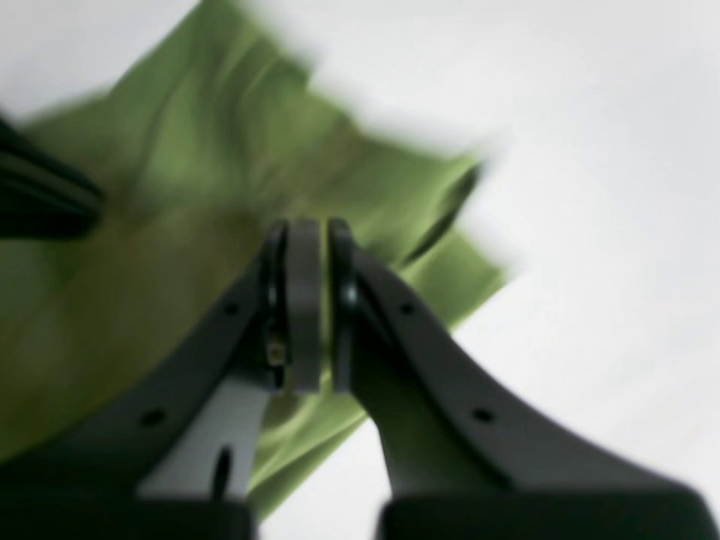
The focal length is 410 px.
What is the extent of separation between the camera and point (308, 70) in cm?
24.9

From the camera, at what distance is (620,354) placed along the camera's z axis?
0.663ft

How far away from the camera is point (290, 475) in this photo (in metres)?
0.17

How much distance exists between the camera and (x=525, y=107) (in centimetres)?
25.0

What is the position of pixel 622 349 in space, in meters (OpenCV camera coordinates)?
(0.121, 0.037, 0.203)

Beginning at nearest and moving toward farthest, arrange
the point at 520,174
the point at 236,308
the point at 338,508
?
the point at 236,308
the point at 338,508
the point at 520,174

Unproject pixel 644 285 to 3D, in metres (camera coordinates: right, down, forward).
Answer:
(0.139, 0.008, 0.215)

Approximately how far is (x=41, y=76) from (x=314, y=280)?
26.8 cm

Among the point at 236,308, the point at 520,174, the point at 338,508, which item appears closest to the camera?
the point at 236,308

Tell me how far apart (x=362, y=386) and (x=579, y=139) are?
0.711 feet

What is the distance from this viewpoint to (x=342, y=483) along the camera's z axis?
17.4 centimetres

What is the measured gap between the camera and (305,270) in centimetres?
9.2

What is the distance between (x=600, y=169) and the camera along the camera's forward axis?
238mm

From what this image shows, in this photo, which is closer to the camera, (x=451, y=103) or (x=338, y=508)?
(x=338, y=508)

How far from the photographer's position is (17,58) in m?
0.24

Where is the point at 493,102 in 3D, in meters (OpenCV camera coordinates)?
(0.077, -0.098, 0.250)

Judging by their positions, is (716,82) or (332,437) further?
(716,82)

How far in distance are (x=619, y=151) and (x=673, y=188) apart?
33 mm

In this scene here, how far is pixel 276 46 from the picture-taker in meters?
0.25

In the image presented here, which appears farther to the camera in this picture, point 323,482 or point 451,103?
point 451,103

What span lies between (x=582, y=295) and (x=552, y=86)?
13.0 cm

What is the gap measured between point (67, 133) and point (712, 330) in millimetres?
350

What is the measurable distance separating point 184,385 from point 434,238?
0.531ft
